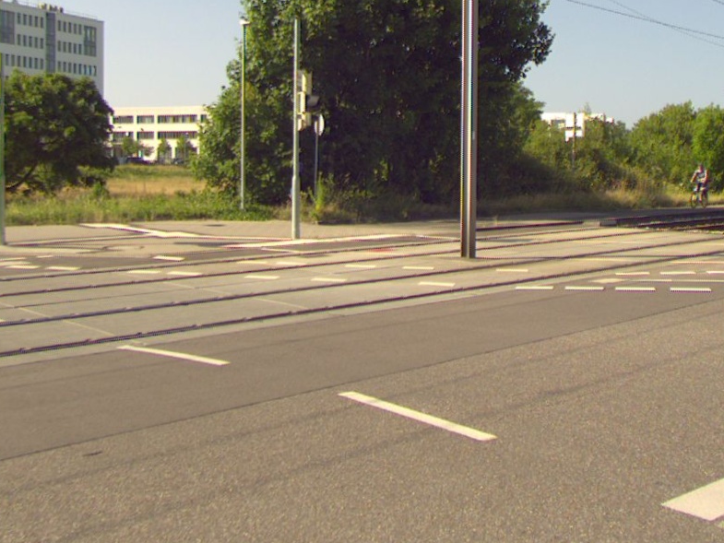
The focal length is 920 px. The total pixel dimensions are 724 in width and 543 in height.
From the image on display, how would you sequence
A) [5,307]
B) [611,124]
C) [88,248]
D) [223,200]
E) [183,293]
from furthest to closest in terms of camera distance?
[611,124], [223,200], [88,248], [183,293], [5,307]

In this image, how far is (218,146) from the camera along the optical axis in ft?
88.9

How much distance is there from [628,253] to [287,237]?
6918mm

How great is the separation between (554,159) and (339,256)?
24.9 meters

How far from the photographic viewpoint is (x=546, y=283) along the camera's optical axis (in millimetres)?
12715

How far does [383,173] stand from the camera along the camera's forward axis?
118ft

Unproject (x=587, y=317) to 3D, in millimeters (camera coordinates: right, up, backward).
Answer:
(2331, -448, -9605)

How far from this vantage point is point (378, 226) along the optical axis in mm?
23189

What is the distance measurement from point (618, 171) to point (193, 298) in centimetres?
3186

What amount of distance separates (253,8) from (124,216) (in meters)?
7.74

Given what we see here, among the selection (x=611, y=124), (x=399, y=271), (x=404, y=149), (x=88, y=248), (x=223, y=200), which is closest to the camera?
(x=399, y=271)

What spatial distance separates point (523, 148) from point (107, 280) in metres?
24.0

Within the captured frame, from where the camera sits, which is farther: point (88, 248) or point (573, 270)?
point (88, 248)

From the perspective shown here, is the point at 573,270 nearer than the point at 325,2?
Yes

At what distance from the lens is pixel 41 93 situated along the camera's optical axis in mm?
38611

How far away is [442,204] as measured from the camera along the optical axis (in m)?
29.9

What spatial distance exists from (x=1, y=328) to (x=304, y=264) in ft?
21.6

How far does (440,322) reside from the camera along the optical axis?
30.8 feet

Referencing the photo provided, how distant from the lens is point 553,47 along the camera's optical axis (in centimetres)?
3178

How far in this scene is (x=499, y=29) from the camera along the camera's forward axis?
100ft

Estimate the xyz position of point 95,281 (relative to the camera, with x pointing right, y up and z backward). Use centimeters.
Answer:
(-370, -12, -1276)

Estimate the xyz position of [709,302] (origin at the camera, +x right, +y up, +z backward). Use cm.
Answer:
(396, -33, -1053)

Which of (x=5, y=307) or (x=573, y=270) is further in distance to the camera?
(x=573, y=270)
